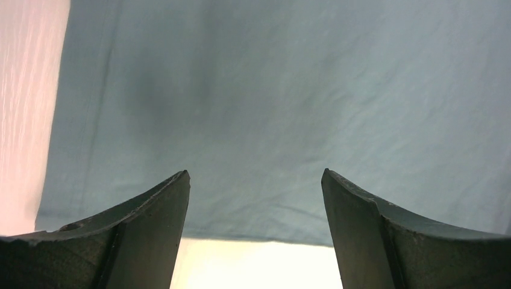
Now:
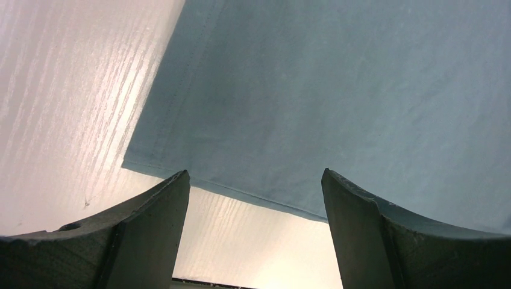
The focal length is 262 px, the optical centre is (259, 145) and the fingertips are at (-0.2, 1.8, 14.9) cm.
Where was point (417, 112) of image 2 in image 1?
[360, 119]
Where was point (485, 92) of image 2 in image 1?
[433, 85]
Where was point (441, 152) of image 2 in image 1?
[392, 153]
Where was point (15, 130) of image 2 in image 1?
out of view
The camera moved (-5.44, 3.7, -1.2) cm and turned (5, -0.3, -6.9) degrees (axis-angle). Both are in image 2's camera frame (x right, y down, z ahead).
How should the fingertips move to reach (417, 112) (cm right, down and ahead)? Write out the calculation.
In image 1: (360, 119)
Lens distortion: small
With the camera's turn undone = (360, 119) rotated by (-5, 0.3, 6.9) degrees = (362, 154)
Shift in x = 362 - 417 = -55 px
Pixels from centre = 362 - 259 = 103 px
Depth = (focal length × move right - pixels from centre × move ahead) / shift = (262 × (-5.44) - 103 × (-1.2)) / (-55) = (-1425.28 - (-123.6)) / (-55) = -1301.68 / (-55) = 23.7 cm
Right of the camera = (x - centre x) × depth / focal length = (417 - 259) × 23.7 / 262 = 14.3 cm
Down from the camera = (y - centre y) × depth / focal length = (112 - 145) × 23.7 / 262 = -3.0 cm
Offset = (right, down, depth) - fingertips = (14.3, -3.0, 23.7) - (-0.2, 1.8, 14.9) = (14.5, -4.8, 8.8) cm
Between the fingers? no
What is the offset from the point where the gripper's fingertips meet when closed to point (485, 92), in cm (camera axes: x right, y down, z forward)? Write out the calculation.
In image 1: (433, 85)
Lens distortion: small
With the camera's turn undone = (433, 85) rotated by (-5, 0.3, 6.9) degrees = (437, 130)
Shift in x = 437 - 485 = -48 px
Pixels from centre = 437 - 259 = 178 px
Depth = (focal length × move right - pixels from centre × move ahead) / shift = (262 × (-5.44) - 178 × (-1.2)) / (-48) = (-1425.28 - (-213.6)) / (-48) = -1211.68 / (-48) = 25.2 cm
Right of the camera ≈ 22.0 cm
Down from the camera ≈ -5.3 cm
Offset = (right, down, depth) - fingertips = (22.0, -5.3, 25.2) - (-0.2, 1.8, 14.9) = (22.2, -7.1, 10.3) cm
Between the fingers? no
